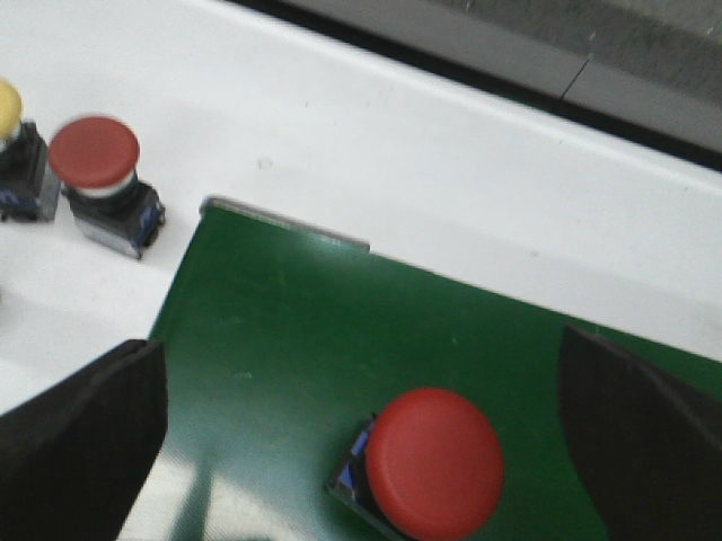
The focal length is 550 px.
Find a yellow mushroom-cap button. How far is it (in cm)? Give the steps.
Location: (11, 102)
Edges: (11, 85), (11, 134)
Apparent size = 134 - 85 = 49 px
True size ≈ 2.5 cm
Distance from the camera = focal length × true size / apparent size = 550 × 2.5 / 49 = 28.1 cm
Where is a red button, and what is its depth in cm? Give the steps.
Location: (434, 464)
Edges: (367, 464), (502, 464)
Apparent size = 502 - 367 = 135 px
True size ≈ 3.6 cm
Distance from the camera = focal length × true size / apparent size = 550 × 3.6 / 135 = 14.7 cm
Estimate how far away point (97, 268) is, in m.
0.305
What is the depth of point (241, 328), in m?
0.233
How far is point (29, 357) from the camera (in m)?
0.278
